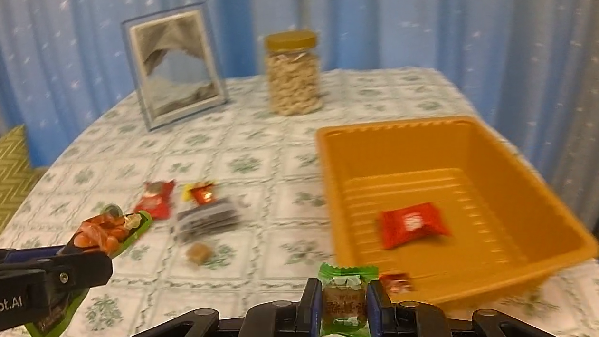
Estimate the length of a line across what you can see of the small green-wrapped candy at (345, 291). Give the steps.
Actual size ≈ 2.7 cm
Opposite edges: (341, 335), (348, 267)
Size in the image = √((348 - 341)² + (335 - 267)²) = 68 px
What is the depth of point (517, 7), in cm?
78.9
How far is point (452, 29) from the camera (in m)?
0.856
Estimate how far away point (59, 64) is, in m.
0.770
